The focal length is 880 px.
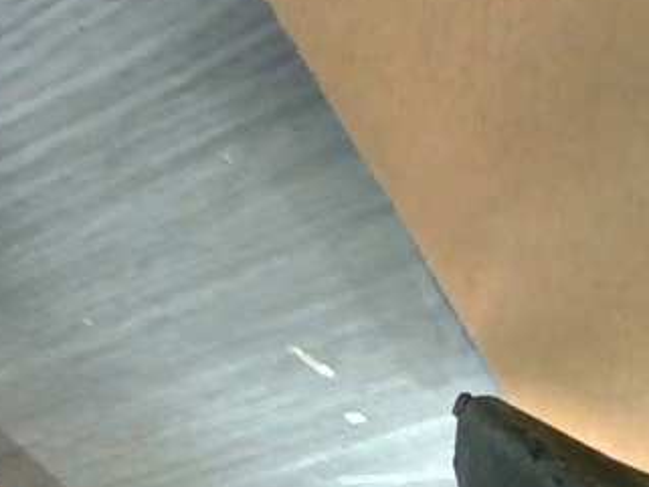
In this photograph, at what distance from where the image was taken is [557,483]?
0.355 feet

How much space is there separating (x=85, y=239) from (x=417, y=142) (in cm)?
5.3

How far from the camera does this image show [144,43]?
4.54 inches

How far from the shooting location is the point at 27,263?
0.454 ft

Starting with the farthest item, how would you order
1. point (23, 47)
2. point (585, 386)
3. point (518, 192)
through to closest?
1. point (585, 386)
2. point (518, 192)
3. point (23, 47)

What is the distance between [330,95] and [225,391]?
6.3cm

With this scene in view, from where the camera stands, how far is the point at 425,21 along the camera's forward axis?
11.7 cm

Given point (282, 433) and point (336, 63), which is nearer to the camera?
point (336, 63)

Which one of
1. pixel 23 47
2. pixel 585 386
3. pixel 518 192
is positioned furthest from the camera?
pixel 585 386

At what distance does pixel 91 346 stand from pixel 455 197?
68 millimetres

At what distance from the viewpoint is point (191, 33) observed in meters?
0.115

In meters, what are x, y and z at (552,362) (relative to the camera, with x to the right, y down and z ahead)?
(0.039, 0.021, 0.156)

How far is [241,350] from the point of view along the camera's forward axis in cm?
15.3

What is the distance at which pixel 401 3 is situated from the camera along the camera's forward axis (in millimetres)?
115

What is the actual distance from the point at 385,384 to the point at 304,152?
52mm

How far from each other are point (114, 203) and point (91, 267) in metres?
0.014

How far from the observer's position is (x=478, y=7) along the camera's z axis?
11.7 centimetres

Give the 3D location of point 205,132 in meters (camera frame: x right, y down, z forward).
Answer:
(-0.017, -0.016, 0.125)

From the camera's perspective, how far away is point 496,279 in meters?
0.144

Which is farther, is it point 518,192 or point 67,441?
point 67,441

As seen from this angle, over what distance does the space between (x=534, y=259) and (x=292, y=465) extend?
6.5cm

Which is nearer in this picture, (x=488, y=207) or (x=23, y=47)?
(x=23, y=47)

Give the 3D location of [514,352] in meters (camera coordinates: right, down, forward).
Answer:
(0.032, 0.019, 0.154)
